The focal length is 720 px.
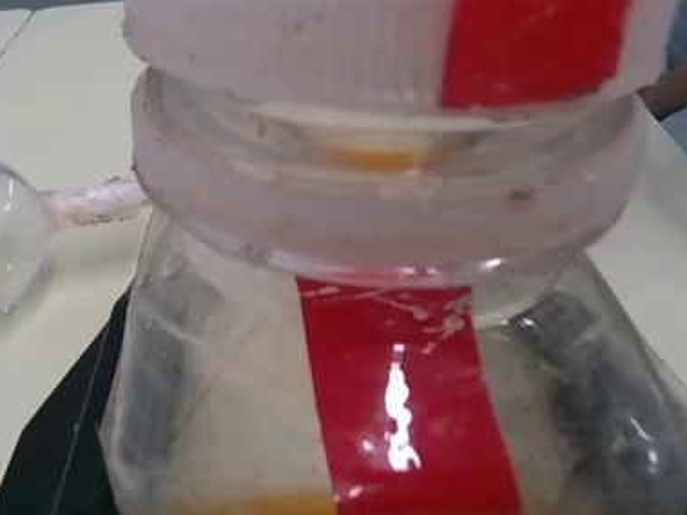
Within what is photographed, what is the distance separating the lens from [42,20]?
0.553 m

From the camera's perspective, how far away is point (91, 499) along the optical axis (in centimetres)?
6.0

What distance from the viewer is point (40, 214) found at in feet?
0.825

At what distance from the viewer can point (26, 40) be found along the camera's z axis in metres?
0.513

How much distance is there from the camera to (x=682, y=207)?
0.319 meters

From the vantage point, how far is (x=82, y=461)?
0.205 ft

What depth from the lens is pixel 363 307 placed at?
63 mm

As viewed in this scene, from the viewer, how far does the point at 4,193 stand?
24.7 centimetres
